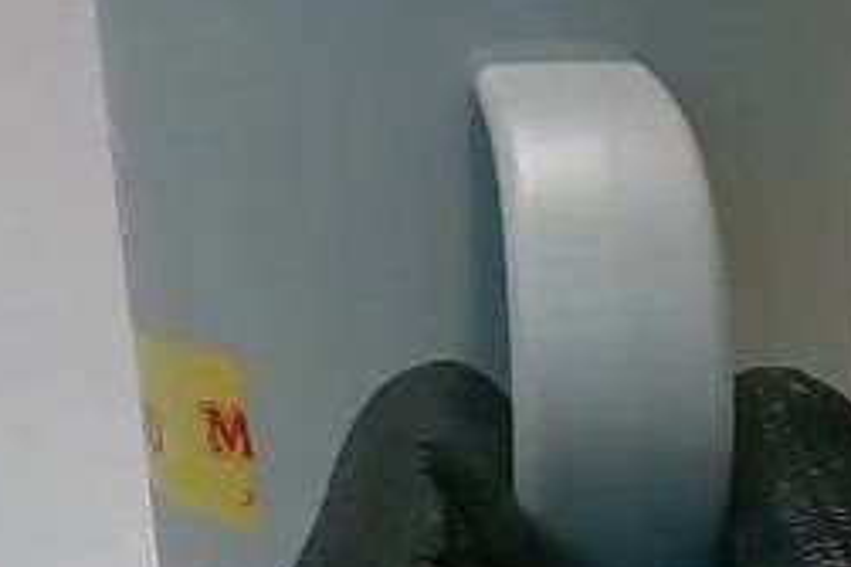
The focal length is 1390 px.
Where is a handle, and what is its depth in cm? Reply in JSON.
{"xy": [615, 273], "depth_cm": 7.7}
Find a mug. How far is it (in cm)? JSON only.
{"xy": [517, 113], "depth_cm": 8.6}
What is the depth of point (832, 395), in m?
0.088
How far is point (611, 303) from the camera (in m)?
0.077
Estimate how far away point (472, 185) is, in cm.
10.9
